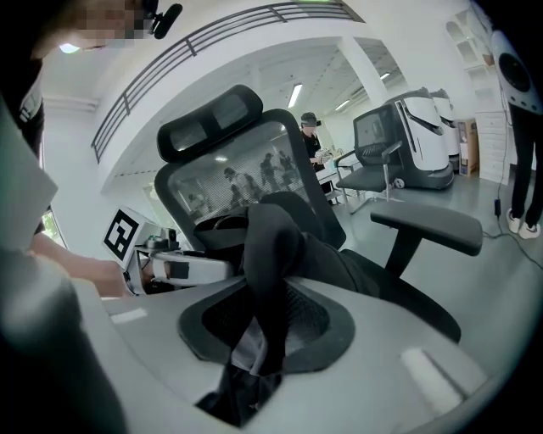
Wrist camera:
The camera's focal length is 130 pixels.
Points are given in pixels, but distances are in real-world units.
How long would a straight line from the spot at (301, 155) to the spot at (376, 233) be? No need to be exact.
Somewhere around 1017mm.
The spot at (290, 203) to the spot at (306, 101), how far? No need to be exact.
The distance is about 4965mm.
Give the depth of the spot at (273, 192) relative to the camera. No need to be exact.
It's roughly 376mm from the lens.
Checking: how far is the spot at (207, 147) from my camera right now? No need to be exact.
Approximately 375mm.
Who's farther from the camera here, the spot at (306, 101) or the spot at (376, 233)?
I think the spot at (306, 101).
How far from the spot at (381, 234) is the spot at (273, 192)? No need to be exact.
Around 1071mm, point to point.
